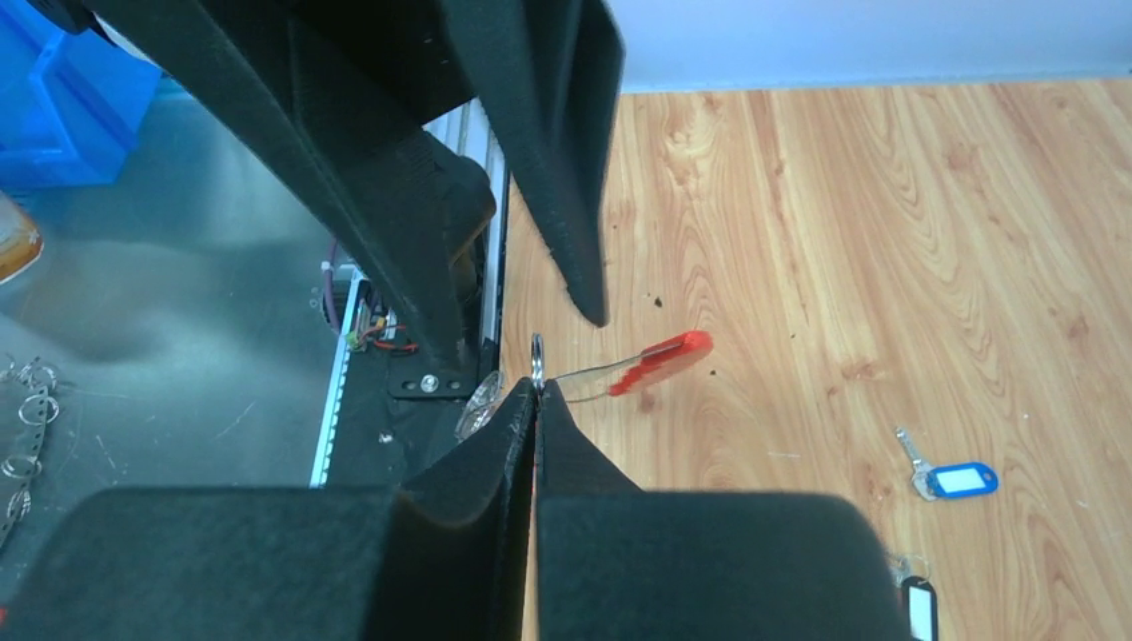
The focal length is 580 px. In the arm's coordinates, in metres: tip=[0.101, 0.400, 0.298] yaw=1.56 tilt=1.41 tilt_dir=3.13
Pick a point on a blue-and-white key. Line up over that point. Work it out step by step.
Blue-and-white key: pixel (968, 480)
Where the gripper would land: (555, 561)
Gap right in the picture ≈ 0.288 m
Gap up in the picture ≈ 0.050 m
Picture right, in the arm's axes = (cos(yaw), sin(yaw)) = (cos(1.56), sin(1.56)) = (0.011, 1.000)
Picture up, in the arm's axes = (-sin(yaw), cos(yaw)) = (-1.000, 0.011)
Move = gap right × picture right + gap up × picture up = 0.288 × (0.011, 1.000) + 0.050 × (-1.000, 0.011) = (-0.047, 0.289) m
New position = tip + move = (0.101, 0.400) + (-0.047, 0.289) = (0.054, 0.689) m
Distance to move = √((-0.047)² + 0.289²) = 0.293 m
Lined up already (within 0.02 m)? 0.293 ≥ 0.02, so no
